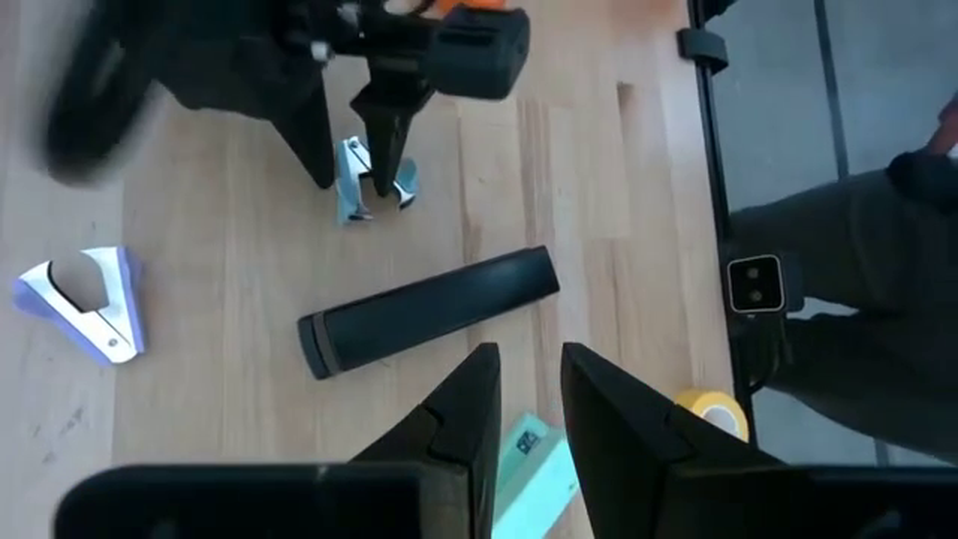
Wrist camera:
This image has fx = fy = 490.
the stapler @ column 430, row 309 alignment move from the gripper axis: 3.7 cm left and 4.6 cm down.
